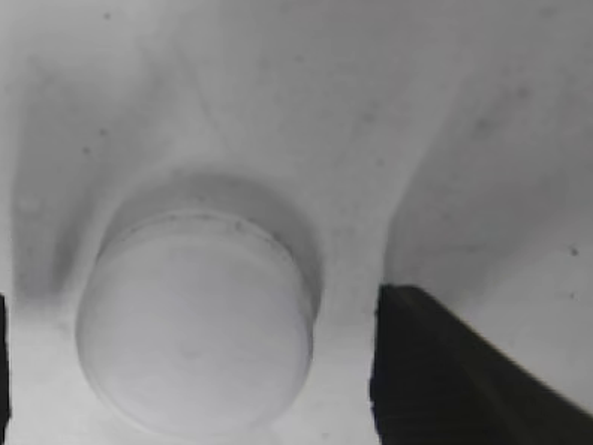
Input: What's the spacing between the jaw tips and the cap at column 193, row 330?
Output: ~0.007 meters
